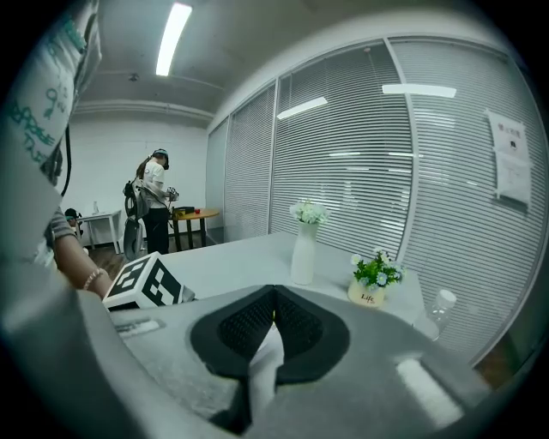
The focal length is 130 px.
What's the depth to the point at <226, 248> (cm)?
Depth: 73.3 cm.
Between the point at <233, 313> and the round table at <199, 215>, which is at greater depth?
I'd go with the round table at <199, 215>.
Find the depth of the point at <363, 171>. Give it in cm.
Approximately 69.7 cm.
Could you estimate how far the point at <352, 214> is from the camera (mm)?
Somewhere near 781 mm.
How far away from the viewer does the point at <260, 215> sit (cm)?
143.1 cm.
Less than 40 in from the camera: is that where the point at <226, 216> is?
no
